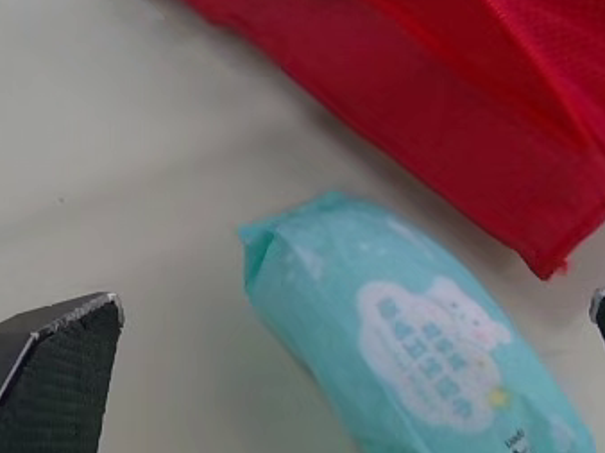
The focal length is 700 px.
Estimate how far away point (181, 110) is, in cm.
21.6
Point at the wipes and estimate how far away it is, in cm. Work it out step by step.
Position in the image: (426, 366)
Opposite edges: (350, 431), (506, 318)
Span in the image = √((506 - 350)² + (431 - 318)²) = 193 px
Physical span ≈ 4.4 cm
Depth = focal length × physical span / span in the image = 700 × 4.4 / 193 = 16.0 cm
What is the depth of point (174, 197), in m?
0.194
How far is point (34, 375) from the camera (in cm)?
7.2
